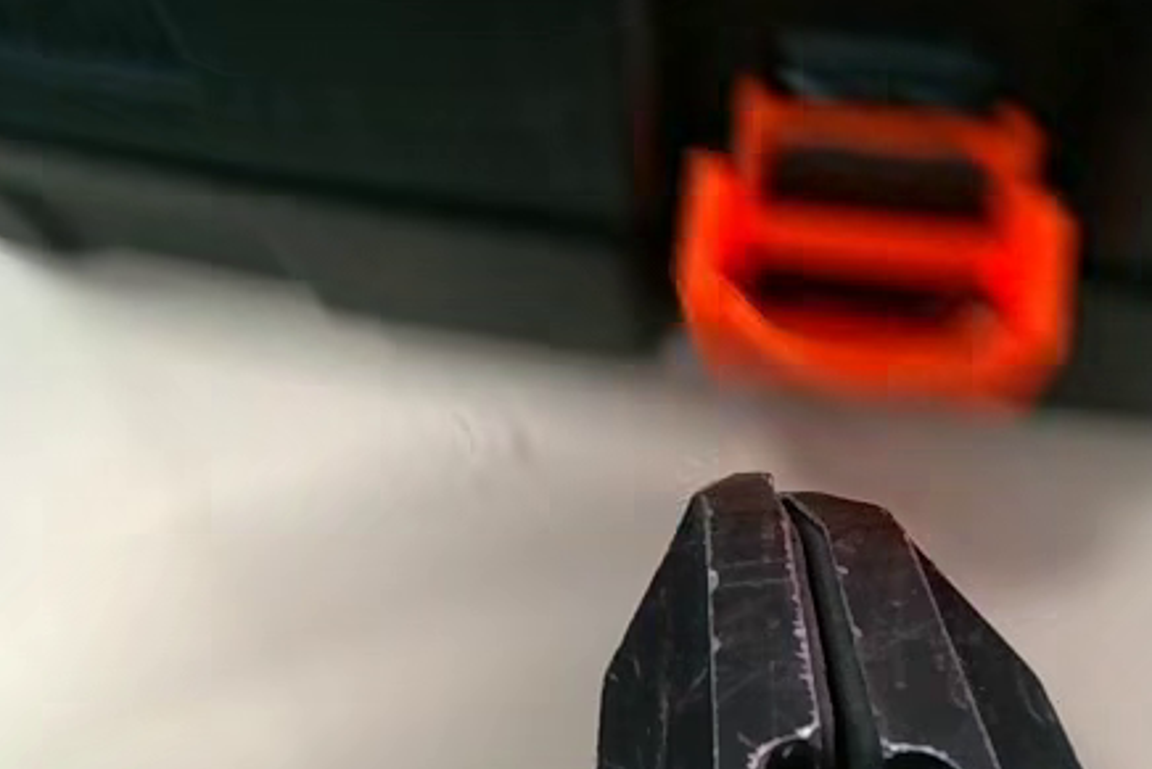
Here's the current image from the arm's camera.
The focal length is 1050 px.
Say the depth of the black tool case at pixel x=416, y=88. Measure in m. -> 0.084 m.
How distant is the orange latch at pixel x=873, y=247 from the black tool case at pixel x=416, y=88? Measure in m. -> 0.039 m.
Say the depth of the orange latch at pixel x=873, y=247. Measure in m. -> 0.087 m.
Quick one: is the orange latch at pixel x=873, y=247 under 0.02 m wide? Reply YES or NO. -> NO.
